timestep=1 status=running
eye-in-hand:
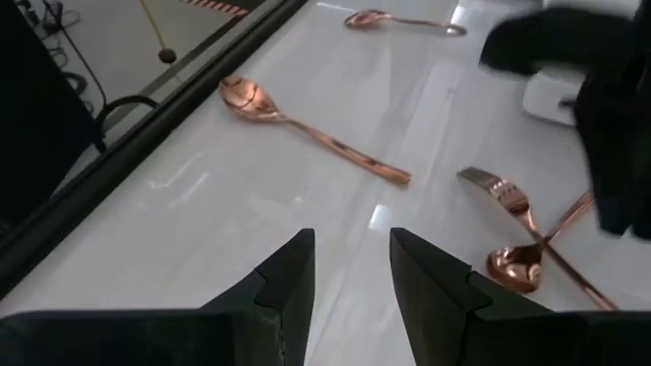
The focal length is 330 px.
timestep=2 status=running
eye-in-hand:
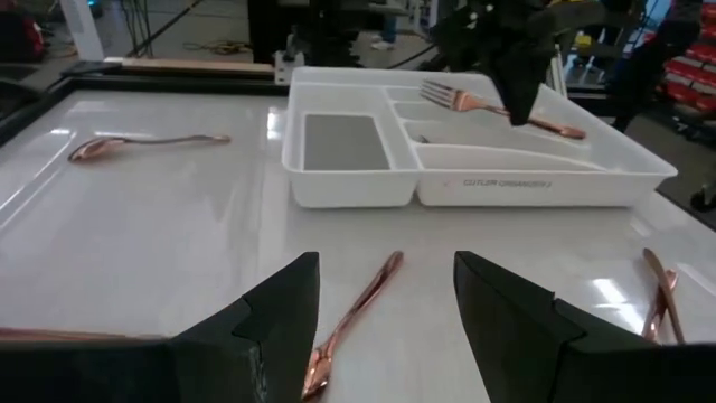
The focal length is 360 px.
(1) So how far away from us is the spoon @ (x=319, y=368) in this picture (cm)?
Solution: 21.3 centimeters.
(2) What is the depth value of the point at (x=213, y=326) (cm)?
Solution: 6.1 centimeters.
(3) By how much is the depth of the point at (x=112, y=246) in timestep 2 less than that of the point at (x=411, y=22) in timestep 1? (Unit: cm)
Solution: 16.7 centimeters.
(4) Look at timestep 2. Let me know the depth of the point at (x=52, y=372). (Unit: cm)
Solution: 3.5 centimeters.
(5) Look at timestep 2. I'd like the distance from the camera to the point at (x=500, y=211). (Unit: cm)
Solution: 36.7 centimeters.
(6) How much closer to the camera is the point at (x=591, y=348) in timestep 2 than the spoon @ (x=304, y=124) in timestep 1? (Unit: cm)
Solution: 27.1 centimeters.
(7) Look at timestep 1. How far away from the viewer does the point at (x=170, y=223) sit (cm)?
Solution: 25.6 centimeters.
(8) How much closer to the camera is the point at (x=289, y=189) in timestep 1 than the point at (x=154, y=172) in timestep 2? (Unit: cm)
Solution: 8.9 centimeters.
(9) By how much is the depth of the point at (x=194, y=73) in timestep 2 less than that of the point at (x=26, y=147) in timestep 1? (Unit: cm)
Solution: 56.8 centimeters.
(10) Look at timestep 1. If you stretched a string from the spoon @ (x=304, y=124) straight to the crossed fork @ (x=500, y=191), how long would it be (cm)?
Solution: 18.5 centimeters.
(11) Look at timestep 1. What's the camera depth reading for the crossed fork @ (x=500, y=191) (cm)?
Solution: 25.7 centimeters.
